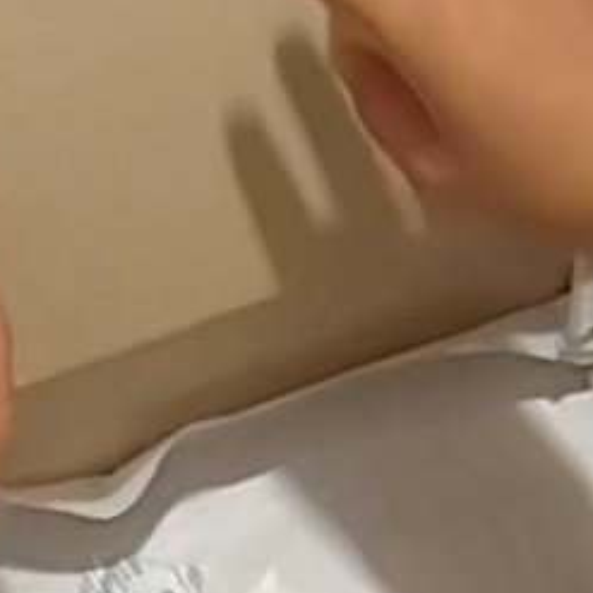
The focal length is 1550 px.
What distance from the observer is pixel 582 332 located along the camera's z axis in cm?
54.9

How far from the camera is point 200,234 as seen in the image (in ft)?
1.581

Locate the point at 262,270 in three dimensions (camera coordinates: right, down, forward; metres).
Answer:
(-0.010, -0.008, 0.483)

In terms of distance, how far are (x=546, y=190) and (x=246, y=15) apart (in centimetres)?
14.0

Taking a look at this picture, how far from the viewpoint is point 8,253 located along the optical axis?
1.558ft

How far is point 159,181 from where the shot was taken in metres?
0.479

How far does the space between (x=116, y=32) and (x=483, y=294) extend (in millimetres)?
161

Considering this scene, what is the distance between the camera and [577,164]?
36.4 cm

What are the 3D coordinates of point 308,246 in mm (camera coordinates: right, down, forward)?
(4, -16, 484)

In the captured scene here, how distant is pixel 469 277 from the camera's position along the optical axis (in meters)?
0.540

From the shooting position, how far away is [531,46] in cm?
36.3

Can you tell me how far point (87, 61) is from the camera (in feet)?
1.546

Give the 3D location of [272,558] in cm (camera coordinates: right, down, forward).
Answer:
(-0.8, 9.2, 54.3)

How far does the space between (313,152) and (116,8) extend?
2.90 inches

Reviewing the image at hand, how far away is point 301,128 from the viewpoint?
47.8cm
